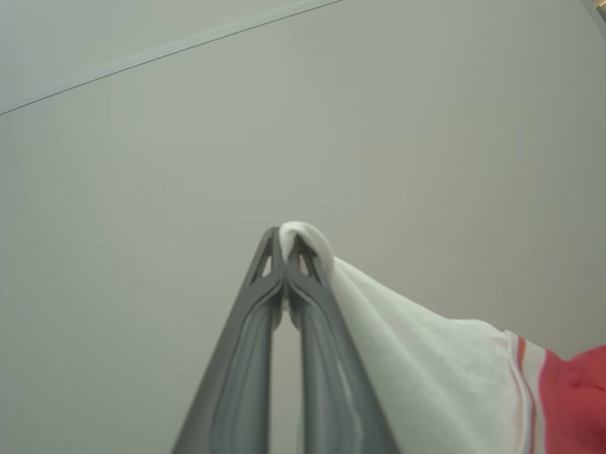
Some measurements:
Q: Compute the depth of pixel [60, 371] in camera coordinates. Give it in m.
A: 0.348 metres from the camera.
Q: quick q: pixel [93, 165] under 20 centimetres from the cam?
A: No
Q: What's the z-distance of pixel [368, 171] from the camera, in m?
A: I'd say 0.442 metres.
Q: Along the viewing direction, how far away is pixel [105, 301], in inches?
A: Roughly 14.6 inches from the viewpoint.
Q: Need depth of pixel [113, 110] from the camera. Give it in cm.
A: 41.8 centimetres.
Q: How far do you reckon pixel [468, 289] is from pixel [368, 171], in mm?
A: Looks like 206 millimetres.
